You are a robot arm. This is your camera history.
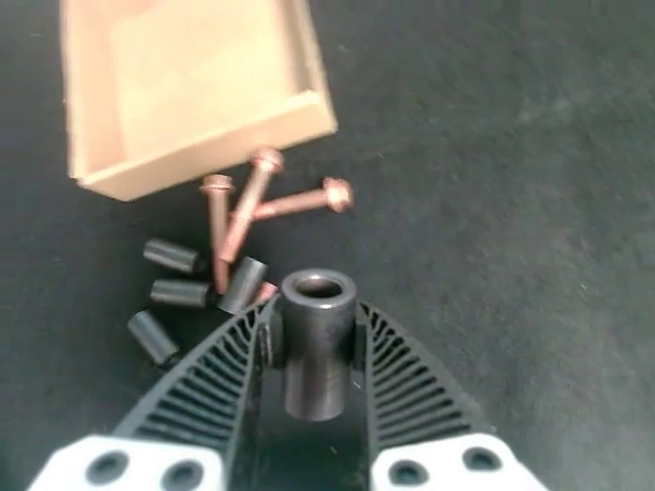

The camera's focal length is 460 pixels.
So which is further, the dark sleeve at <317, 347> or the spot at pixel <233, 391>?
the dark sleeve at <317, 347>
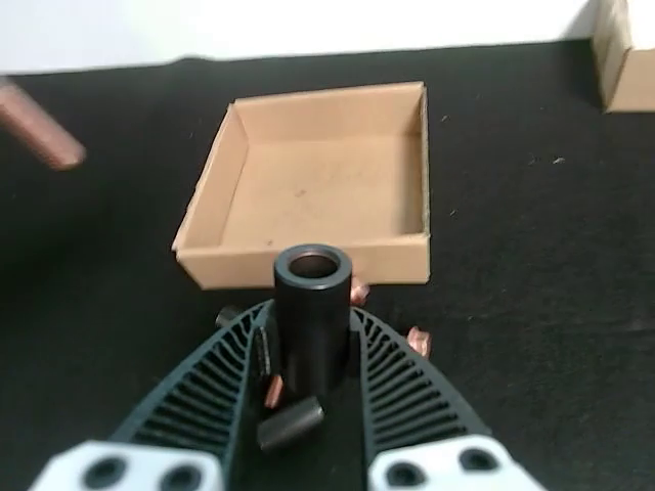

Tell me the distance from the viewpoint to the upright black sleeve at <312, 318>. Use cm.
approximately 11.6 cm
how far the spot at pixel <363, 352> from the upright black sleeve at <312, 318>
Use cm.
approximately 1.5 cm
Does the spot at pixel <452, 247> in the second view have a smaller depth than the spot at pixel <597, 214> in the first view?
no
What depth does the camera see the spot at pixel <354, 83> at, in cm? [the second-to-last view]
approximately 30.5 cm
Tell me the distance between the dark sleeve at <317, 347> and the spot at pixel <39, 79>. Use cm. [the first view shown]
approximately 37.9 cm
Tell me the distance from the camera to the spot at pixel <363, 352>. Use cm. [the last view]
approximately 11.1 cm
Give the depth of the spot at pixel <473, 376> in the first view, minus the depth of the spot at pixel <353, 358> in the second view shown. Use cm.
12.1 cm
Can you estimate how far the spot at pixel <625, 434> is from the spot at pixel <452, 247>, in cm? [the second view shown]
approximately 13.9 cm
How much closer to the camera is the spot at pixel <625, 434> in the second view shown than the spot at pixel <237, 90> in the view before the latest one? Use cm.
10.3 cm
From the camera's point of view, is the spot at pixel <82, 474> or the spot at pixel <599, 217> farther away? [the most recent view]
the spot at pixel <599, 217>
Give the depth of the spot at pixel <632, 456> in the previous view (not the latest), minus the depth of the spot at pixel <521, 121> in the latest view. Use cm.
-15.7 cm
